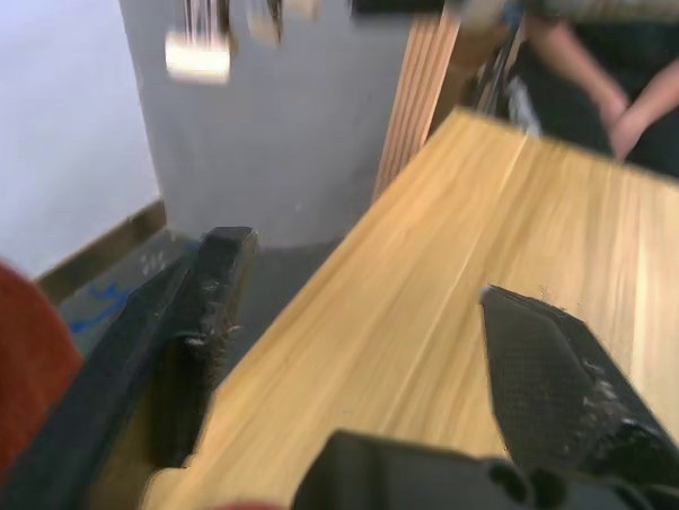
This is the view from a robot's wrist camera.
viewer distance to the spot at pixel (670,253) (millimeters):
346
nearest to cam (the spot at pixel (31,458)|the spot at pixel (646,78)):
spot at pixel (31,458)
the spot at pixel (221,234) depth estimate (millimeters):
88
